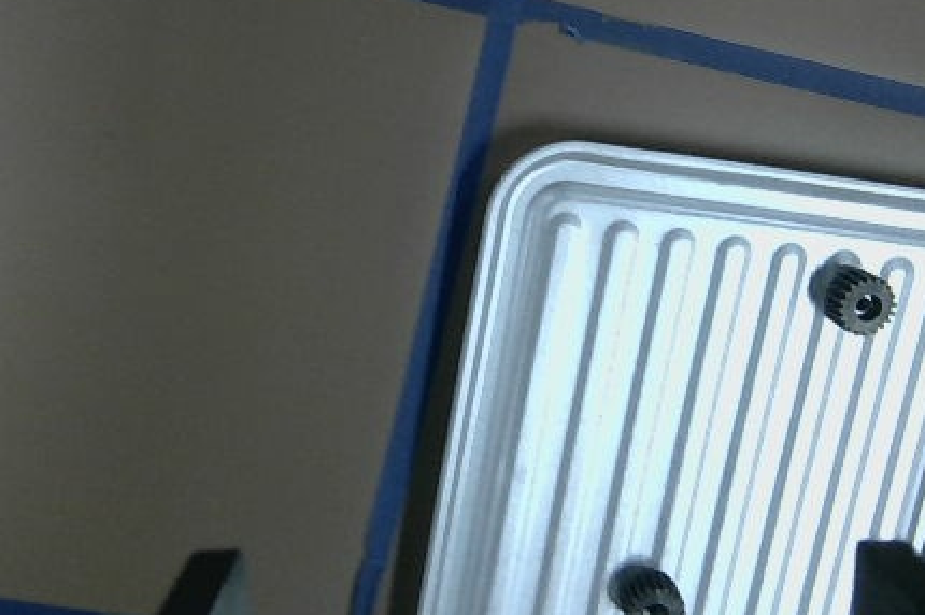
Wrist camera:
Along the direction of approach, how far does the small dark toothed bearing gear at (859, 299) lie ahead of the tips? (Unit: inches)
approx. 7in
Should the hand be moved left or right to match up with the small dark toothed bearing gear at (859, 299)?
right
